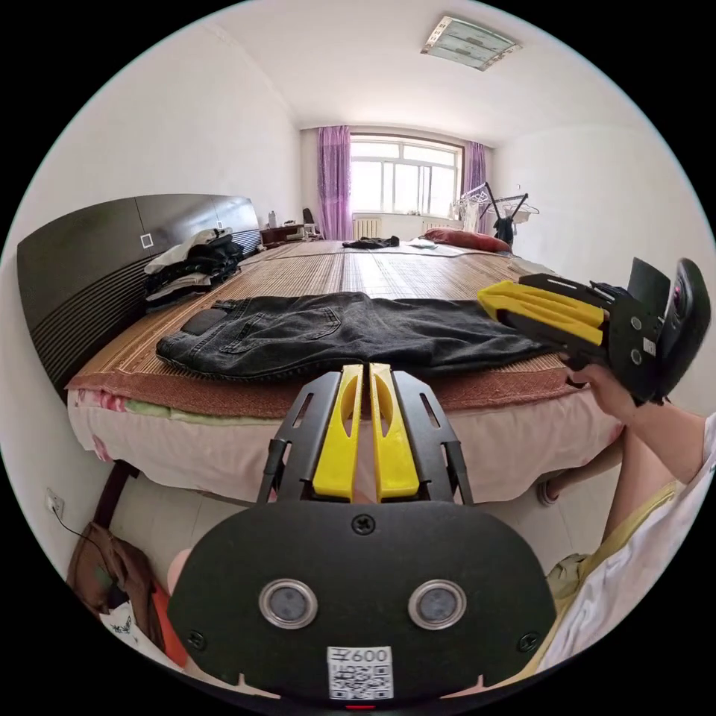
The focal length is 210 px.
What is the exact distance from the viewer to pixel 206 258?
87.0 cm

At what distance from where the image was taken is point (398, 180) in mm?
4301

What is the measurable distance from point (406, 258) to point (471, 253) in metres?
0.73

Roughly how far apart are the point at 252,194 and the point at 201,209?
1.42 metres

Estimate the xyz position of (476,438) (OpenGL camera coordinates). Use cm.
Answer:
(20.7, -13.1, -32.9)

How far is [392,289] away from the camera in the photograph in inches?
32.89

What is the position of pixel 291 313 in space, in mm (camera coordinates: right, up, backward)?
(-193, 141, -557)

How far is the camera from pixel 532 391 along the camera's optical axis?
0.36 m

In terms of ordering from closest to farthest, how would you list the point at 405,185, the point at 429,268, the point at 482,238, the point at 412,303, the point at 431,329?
the point at 431,329 < the point at 412,303 < the point at 429,268 < the point at 482,238 < the point at 405,185

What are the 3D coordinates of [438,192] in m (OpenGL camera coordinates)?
(2.116, 4.688, -4.418)

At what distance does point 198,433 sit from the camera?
1.066ft

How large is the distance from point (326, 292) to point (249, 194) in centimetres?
309.4

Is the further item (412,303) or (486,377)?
(412,303)

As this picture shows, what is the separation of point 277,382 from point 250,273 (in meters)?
1.18

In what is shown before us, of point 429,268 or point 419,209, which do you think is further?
point 419,209

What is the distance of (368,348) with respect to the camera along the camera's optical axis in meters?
0.44

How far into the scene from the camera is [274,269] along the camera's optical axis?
1.23 m

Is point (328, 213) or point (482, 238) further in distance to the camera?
point (328, 213)

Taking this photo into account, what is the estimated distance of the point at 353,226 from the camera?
16.692ft

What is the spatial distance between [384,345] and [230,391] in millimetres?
338

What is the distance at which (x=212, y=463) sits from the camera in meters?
0.32

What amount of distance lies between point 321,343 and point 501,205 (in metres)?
5.56

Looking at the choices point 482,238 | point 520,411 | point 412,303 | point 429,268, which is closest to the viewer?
point 520,411
